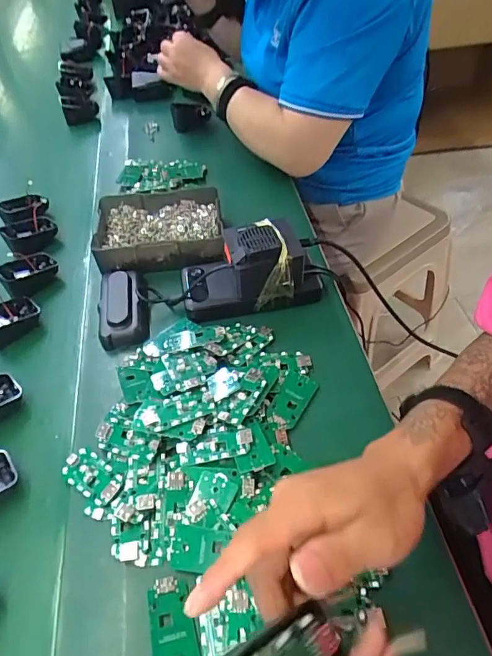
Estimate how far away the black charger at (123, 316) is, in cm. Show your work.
Edges: (122, 270), (124, 349)
Physical size ≈ 8.9 cm
Size in pixels = √((124 - 122)² + (349 - 270)²) = 79 px
Focal length ≈ 470 px
Depth = focal length · physical size / size in pixels = 470 · 8.9 / 79 = 52.9 cm
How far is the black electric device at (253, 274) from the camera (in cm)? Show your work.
Edges: (184, 302), (320, 278)
Physical size ≈ 15.2 cm
Size in pixels = √((320 - 184)² + (302 - 278)²) = 138 px
Depth = focal length · physical size / size in pixels = 470 · 15.2 / 138 = 51.8 cm
